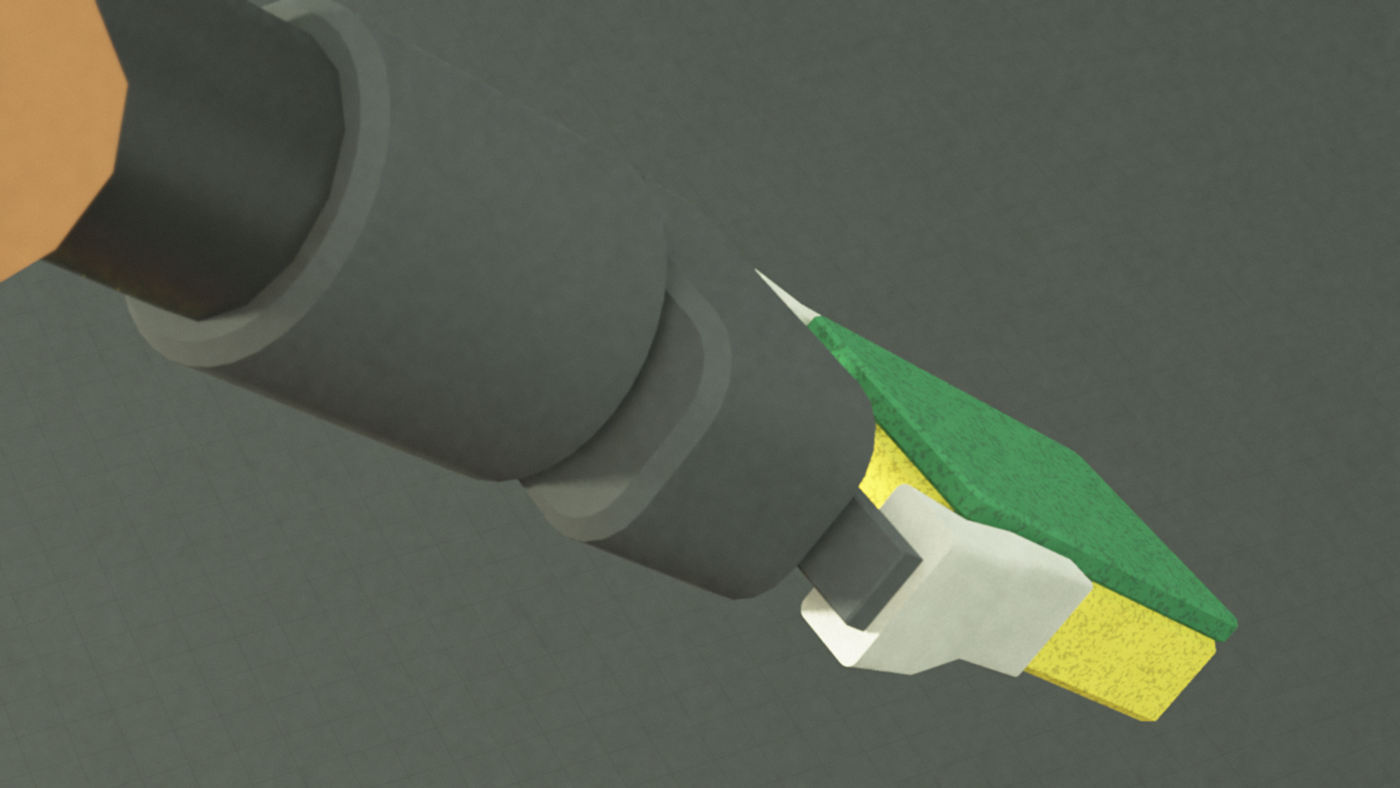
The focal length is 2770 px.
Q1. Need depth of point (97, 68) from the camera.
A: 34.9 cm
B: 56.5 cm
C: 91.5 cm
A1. A: 34.9 cm

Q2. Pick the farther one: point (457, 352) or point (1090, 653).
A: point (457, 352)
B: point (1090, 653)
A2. B: point (1090, 653)

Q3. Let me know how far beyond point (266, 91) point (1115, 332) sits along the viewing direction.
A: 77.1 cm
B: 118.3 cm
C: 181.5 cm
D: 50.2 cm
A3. A: 77.1 cm

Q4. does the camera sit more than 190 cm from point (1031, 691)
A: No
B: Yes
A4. A: No

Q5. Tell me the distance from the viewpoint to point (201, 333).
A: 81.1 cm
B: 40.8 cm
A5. B: 40.8 cm

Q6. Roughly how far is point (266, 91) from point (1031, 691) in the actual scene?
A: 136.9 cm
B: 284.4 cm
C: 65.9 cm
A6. C: 65.9 cm

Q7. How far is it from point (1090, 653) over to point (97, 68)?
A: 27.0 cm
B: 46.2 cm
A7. A: 27.0 cm

